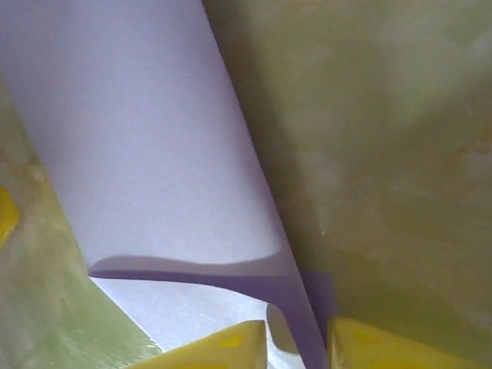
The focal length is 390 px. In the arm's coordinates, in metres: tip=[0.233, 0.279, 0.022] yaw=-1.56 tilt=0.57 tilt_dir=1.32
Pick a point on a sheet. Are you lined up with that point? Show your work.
Sheet: pixel (137, 135)
Spot straight below the gripper: (311, 319)
Gap right in the image ≈ -0.055 m
Gap up in the image ≈ 0.045 m
Image right, in the arm's axes = (cos(yaw), sin(yaw)) = (cos(-1.56), sin(-1.56)) = (0.011, -1.000)
Image up, in the arm's axes = (-sin(yaw), cos(yaw)) = (1.000, 0.011)
Move = gap right × image right + gap up × image up = -0.055 × (0.011, -1.000) + 0.045 × (1.000, 0.011) = (0.044, 0.055) m
Goal = tip + move = (0.233, 0.279) + (0.044, 0.055) = (0.277, 0.334) m
Distance to move = √(0.044² + 0.055²) = 0.070 m
Lined up (within 0.02 m)? 0.070 ≥ 0.02, so no
